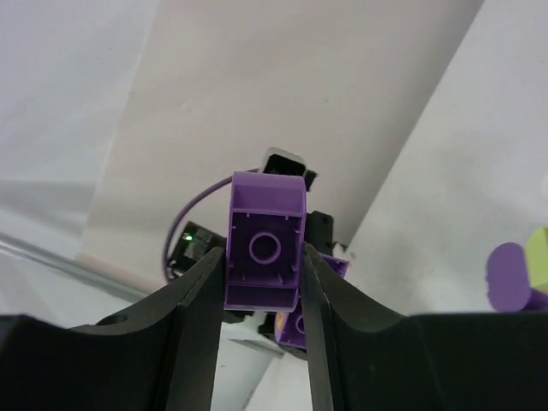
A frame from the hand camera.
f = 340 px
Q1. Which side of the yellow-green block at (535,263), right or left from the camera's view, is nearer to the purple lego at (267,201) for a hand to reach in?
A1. Left

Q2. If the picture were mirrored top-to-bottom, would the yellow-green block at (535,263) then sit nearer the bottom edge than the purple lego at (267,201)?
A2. No

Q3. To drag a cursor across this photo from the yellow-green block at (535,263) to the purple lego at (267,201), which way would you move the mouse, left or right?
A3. Left

